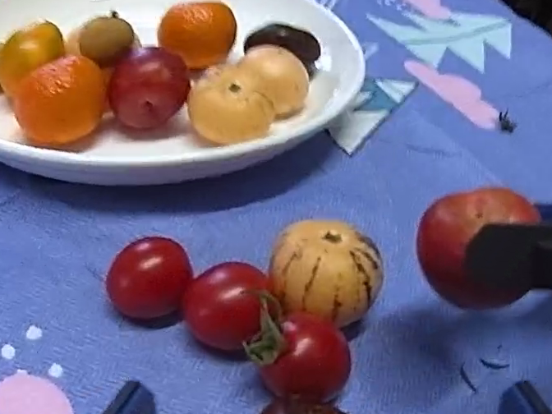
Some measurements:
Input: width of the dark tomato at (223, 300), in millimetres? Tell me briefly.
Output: I'd estimate 27 millimeters.
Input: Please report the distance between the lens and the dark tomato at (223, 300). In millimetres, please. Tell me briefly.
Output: About 161 millimeters from the camera.
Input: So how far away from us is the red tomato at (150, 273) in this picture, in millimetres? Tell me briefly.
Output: Its depth is about 164 millimeters.
